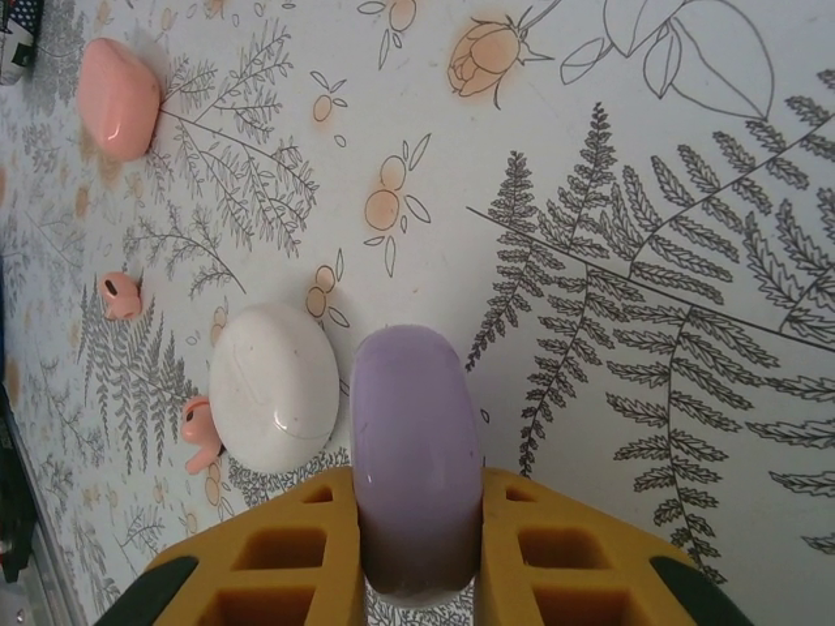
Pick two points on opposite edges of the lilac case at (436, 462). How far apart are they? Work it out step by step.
Physical size ≈ 1.9 cm
Endpoints: (353, 472), (482, 457)
Size in the image = √((482 − 353)² + (472 − 457)²) = 130 px
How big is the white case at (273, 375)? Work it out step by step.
Physical size ≈ 4.8 cm
Endpoints: (273, 303), (273, 474)
Size in the image = 474 − 303 = 171 px
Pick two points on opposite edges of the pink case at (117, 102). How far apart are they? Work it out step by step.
Physical size ≈ 4.8 cm
Endpoints: (108, 156), (128, 48)
Size in the image = √((128 − 108)² + (156 − 48)²) = 110 px
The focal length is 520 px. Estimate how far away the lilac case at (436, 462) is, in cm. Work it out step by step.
Depth = focal length × physical size / size in the image = 520 × 1.9 / 130 = 7.6 cm
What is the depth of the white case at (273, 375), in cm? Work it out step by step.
Depth = focal length × physical size / size in the image = 520 × 4.8 / 171 = 14.6 cm
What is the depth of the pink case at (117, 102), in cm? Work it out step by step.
Depth = focal length × physical size / size in the image = 520 × 4.8 / 110 = 22.7 cm
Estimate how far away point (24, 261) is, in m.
0.40
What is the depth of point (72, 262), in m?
0.32
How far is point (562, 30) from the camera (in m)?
0.10
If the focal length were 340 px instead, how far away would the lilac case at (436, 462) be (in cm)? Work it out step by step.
Depth = focal length × physical size / size in the image = 340 × 1.9 / 130 = 5.0 cm
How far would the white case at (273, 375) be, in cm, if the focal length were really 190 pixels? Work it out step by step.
Depth = focal length × physical size / size in the image = 190 × 4.8 / 171 = 5.3 cm
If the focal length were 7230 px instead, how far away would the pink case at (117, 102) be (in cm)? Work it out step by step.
Depth = focal length × physical size / size in the image = 7230 × 4.8 / 110 = 315.5 cm
